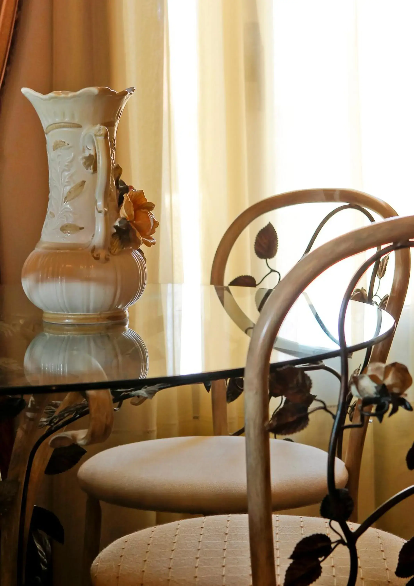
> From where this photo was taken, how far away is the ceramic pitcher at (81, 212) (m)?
1.23 metres.
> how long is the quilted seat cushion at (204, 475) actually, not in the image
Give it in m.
Around 0.41 metres, longest side.
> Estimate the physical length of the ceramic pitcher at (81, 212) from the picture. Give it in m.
Best guess, 0.31 metres.
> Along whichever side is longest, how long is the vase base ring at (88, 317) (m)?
Approximately 0.12 metres.
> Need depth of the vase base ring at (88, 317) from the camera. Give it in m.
1.25 metres.
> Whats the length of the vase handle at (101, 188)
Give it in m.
0.18 metres end to end.
